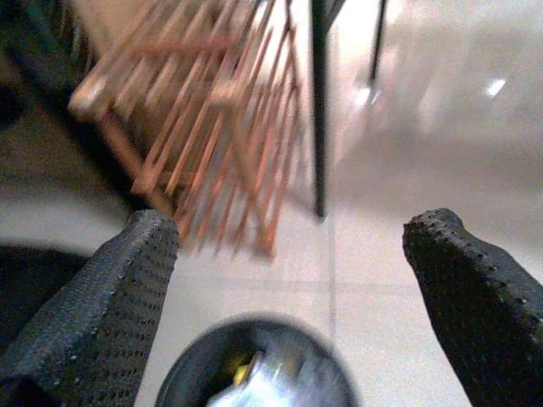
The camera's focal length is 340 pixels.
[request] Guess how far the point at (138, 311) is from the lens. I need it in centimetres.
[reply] Roughly 7.1 centimetres.
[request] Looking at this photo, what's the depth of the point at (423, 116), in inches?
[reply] Roughly 35.9 inches.
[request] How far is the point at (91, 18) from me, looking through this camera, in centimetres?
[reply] Roughly 49.8 centimetres.
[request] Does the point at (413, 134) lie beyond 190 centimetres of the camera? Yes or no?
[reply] No.
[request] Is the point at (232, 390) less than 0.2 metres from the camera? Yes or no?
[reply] No.
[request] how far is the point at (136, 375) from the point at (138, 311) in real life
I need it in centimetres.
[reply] Roughly 1.4 centimetres.
